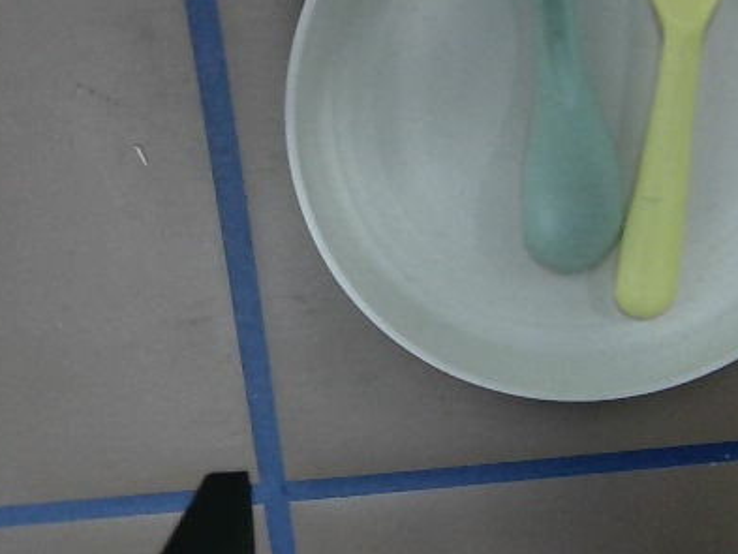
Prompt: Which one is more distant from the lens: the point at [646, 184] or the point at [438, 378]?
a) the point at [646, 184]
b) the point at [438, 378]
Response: b)

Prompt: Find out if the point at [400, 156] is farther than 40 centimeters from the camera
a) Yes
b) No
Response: b)

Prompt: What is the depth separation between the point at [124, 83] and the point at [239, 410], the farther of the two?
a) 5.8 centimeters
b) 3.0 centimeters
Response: a)

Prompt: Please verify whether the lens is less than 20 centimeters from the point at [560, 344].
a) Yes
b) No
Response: b)

